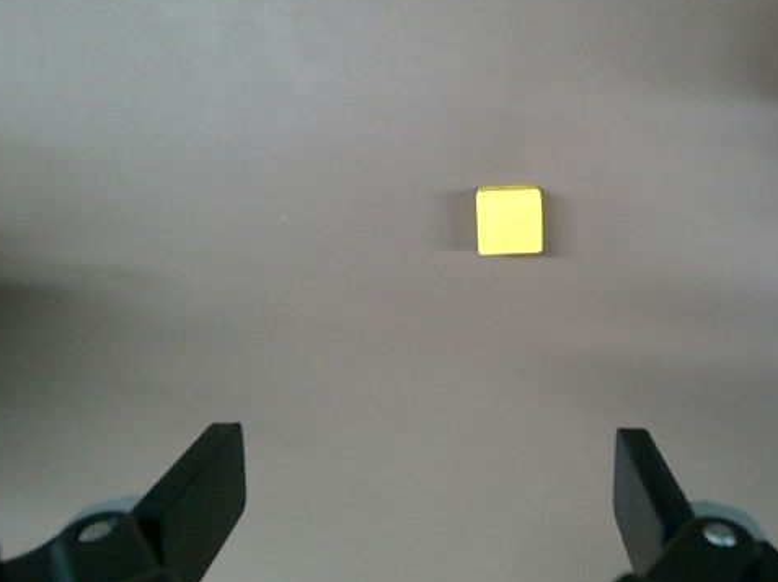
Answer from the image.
Would the yellow block at (508, 211) go between two walls 3.2 centimeters apart? (yes/no)
no
Estimate the distance between the camera and the yellow block at (508, 211). Give it in cm. Roughly is fine. Use a full sentence.
The yellow block at (508, 211) is at a depth of 49 centimeters.
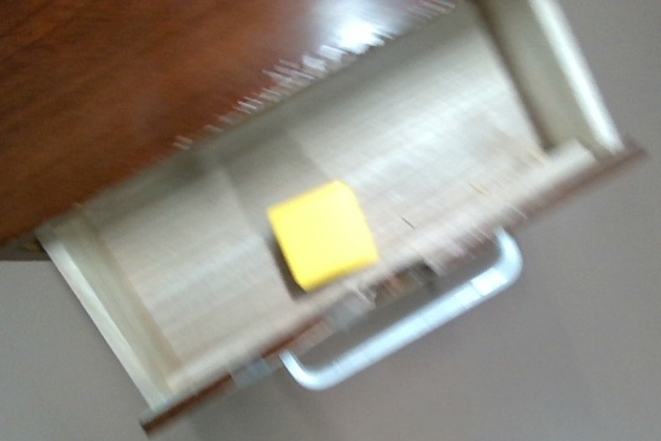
Estimate the distance between the camera and the yellow block at (320, 228). Give it in cm. Roughly is fine. Use a full sentence.
The yellow block at (320, 228) is at a depth of 27 centimeters.
